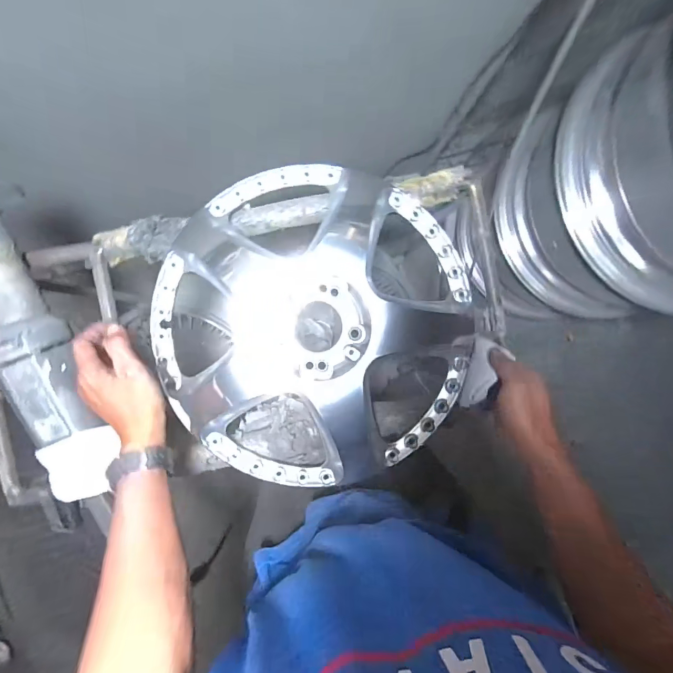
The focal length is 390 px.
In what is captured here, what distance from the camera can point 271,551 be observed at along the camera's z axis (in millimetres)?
491

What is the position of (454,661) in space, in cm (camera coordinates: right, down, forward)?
(6.6, 18.0, 21.8)

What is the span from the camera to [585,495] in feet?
1.18

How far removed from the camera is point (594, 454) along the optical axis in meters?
1.55

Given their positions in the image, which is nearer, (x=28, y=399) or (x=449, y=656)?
(x=449, y=656)

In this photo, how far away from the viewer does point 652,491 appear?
4.505 ft

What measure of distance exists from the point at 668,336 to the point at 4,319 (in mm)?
1562

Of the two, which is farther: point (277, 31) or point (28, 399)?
point (277, 31)

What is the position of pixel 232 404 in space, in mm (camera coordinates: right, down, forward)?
(-139, 91, 527)

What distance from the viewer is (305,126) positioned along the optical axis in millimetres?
781

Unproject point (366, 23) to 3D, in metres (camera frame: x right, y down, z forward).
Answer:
(0.052, -0.547, 0.687)

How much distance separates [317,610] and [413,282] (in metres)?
0.40

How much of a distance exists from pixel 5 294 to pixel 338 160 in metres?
0.61

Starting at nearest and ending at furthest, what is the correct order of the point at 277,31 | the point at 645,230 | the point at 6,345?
the point at 6,345
the point at 645,230
the point at 277,31

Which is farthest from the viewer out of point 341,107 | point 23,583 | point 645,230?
point 23,583

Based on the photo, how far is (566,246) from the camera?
0.70m

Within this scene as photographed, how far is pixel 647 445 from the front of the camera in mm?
1354

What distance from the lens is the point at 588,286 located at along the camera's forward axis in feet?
2.55

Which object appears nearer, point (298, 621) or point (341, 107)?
point (298, 621)

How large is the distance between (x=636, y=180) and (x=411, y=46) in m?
0.44

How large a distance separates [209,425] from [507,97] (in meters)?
1.06

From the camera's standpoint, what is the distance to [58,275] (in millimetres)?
1102

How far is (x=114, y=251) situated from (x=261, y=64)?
1.464 feet
